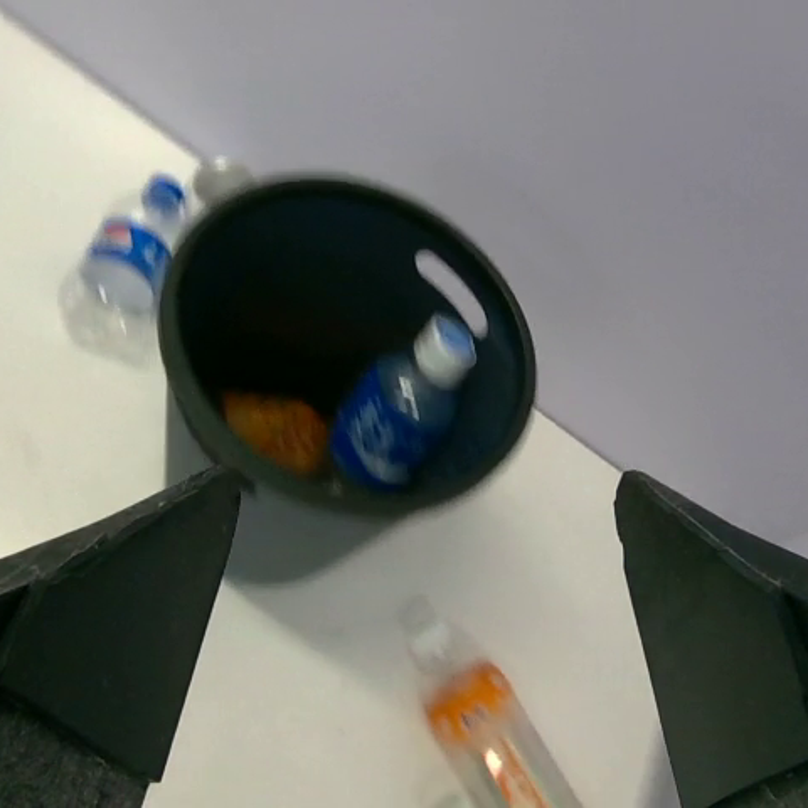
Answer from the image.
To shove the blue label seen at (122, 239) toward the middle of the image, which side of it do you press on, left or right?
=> Left
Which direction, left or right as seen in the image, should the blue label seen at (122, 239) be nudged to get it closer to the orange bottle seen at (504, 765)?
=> Right
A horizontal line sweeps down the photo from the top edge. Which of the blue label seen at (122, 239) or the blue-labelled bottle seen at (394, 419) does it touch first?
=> The blue label
